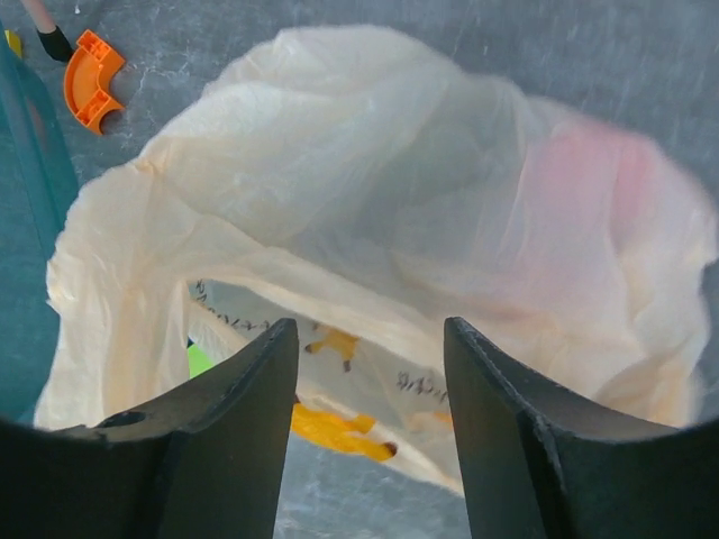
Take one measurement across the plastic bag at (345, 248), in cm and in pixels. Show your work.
Actual size: about 30.2 cm
Opposite edges: (73, 206), (702, 303)
Size in the image = sqrt((702 - 73)^2 + (303 - 206)^2) = 636 px
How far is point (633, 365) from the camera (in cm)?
22.2
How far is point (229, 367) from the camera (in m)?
0.102
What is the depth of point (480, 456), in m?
0.098
